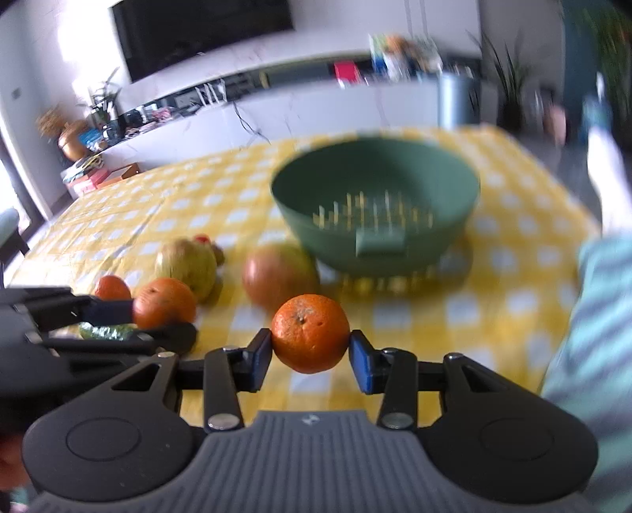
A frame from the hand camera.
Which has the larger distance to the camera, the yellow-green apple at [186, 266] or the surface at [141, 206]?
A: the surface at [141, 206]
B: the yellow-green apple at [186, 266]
A
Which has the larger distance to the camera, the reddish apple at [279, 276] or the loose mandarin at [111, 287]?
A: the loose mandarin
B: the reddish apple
A
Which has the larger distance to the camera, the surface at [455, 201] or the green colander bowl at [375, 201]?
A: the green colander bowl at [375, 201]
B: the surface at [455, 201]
A
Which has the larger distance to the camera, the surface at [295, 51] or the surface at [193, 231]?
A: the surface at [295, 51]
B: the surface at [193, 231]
A
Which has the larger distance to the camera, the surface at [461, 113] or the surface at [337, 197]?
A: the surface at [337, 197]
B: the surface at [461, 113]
B
